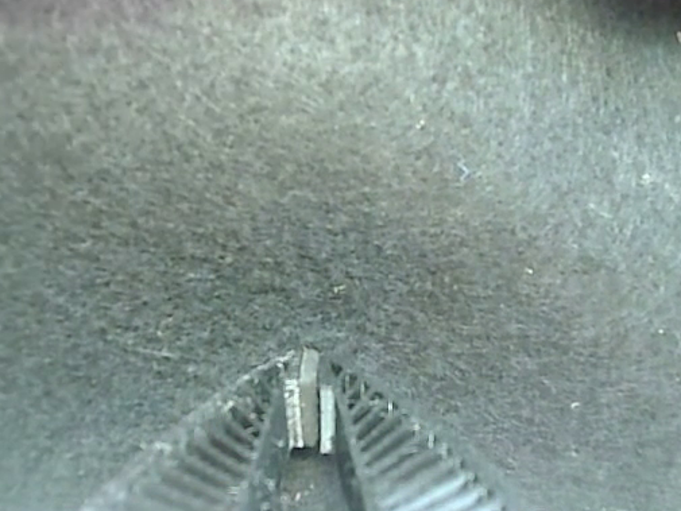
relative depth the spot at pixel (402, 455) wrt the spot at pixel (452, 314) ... -1.5 inches
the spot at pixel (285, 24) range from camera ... 5.3 inches
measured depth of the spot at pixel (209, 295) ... 5.3 inches
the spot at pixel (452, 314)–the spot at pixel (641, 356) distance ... 1.8 inches
